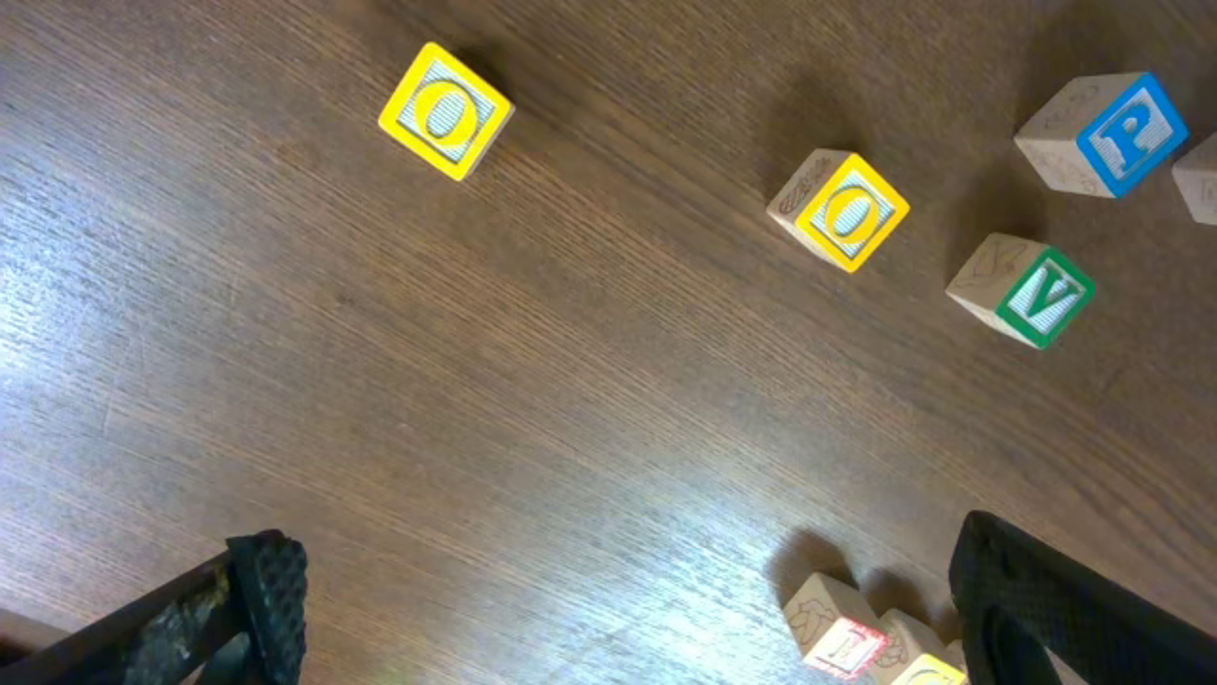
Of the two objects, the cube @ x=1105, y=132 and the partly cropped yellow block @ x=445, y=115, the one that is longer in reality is the cube.
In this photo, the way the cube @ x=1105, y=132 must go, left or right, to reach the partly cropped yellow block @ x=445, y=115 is left.
